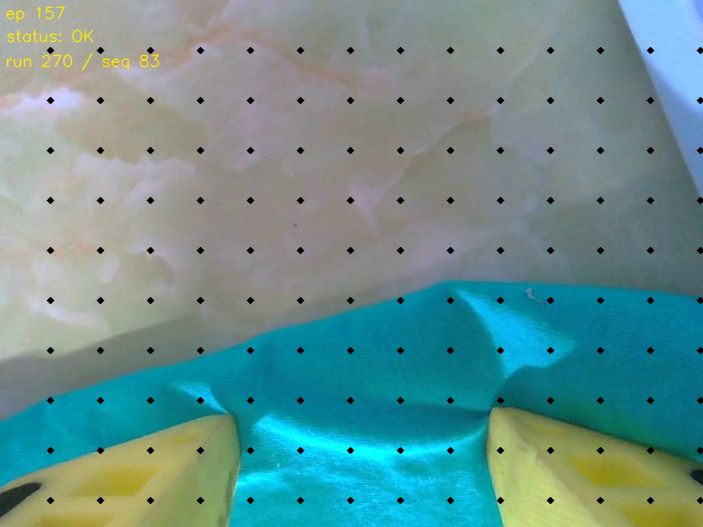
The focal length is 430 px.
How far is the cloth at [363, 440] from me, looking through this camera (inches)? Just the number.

3.5

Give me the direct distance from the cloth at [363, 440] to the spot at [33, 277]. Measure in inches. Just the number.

3.2

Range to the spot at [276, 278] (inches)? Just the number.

3.6

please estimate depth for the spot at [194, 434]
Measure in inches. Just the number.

3.2

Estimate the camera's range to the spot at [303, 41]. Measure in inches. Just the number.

3.1

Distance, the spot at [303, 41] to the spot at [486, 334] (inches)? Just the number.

2.6

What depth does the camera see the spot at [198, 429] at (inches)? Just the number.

3.2

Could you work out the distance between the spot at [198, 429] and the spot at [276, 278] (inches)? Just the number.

1.3

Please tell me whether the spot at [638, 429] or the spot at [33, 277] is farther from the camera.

spot at [33, 277]

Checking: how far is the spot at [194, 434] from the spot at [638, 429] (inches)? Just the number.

3.2

